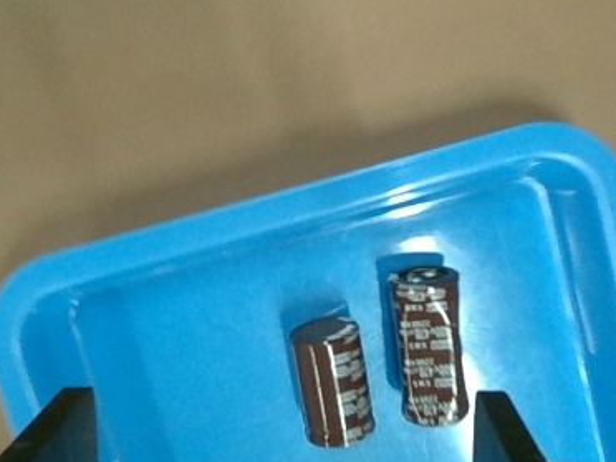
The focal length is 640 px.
how wide the dark striped electrolytic capacitor at <328, 353> is?
Answer:
2.8 centimeters, roughly.
From end to end, how long is the dark striped electrolytic capacitor at <328, 353>?
Answer:
It comes to about 5.2 centimeters.
Tell me the distance from the viewpoint to the dark striped electrolytic capacitor at <328, 353>.
Answer:
Roughly 25.3 centimeters from the viewpoint.
